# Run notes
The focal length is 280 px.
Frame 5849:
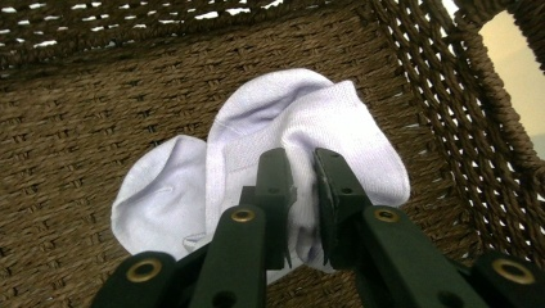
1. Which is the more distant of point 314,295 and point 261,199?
Point 314,295
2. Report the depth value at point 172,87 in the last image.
192 mm
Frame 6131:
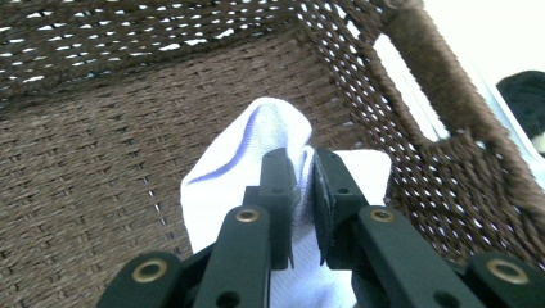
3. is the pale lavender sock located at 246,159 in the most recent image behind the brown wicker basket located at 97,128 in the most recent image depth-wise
No
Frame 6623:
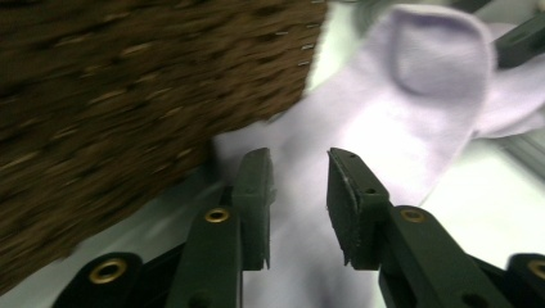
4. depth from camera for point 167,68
80 mm
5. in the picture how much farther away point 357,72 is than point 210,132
43 mm
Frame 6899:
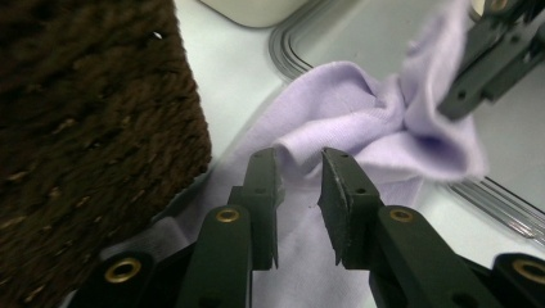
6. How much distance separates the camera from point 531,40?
103 mm
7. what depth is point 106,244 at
95 mm
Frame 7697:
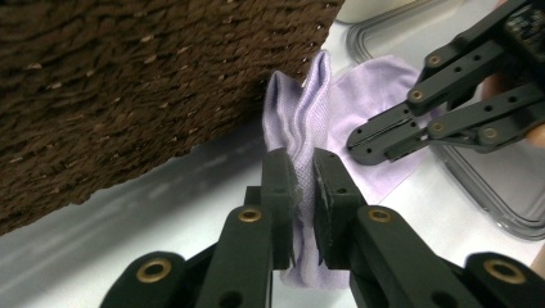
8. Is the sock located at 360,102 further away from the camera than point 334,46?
No
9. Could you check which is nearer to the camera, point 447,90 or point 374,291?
Point 374,291
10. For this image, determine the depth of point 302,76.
165 mm
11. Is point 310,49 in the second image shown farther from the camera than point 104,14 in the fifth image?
Yes
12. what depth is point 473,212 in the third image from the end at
138 mm
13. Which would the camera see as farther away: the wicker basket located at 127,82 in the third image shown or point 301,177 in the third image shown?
Point 301,177 in the third image shown
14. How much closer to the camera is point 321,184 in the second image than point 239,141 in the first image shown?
74 mm
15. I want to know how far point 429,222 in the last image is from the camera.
173 mm
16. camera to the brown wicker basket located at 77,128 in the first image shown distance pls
179 mm
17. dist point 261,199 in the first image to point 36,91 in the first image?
188 mm
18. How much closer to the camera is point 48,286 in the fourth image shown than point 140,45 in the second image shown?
140 mm
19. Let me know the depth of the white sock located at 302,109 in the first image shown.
138 mm
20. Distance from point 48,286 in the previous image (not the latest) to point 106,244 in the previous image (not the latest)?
19 mm
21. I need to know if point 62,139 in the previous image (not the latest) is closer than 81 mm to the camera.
Yes
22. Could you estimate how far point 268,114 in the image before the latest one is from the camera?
120 mm
